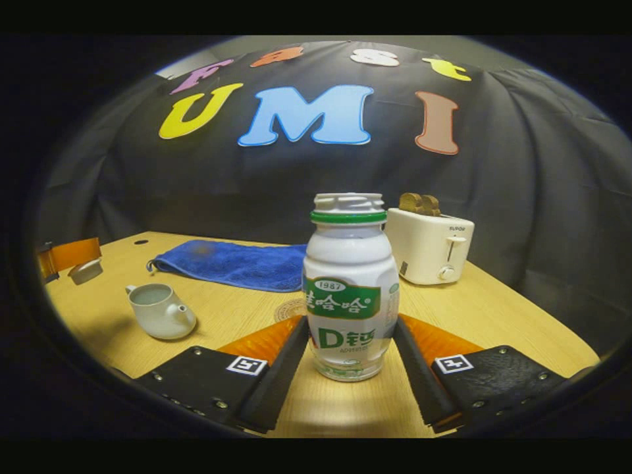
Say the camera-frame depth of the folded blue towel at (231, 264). 13.2 inches
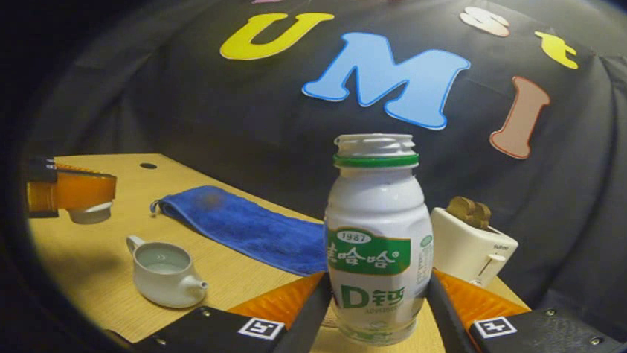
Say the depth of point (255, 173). 24.0 inches
